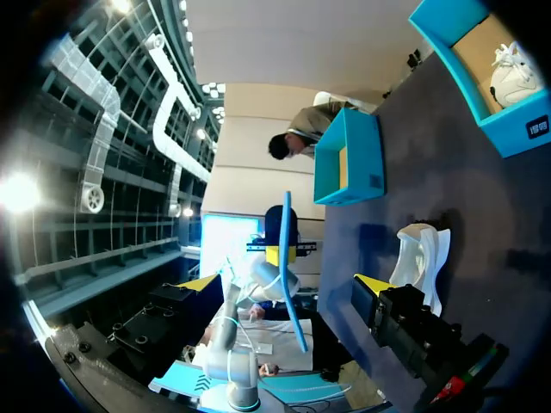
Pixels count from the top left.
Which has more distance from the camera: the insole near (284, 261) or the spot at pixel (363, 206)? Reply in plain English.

Out of the spot at pixel (363, 206) and the insole near (284, 261), the one further from the camera is the spot at pixel (363, 206).

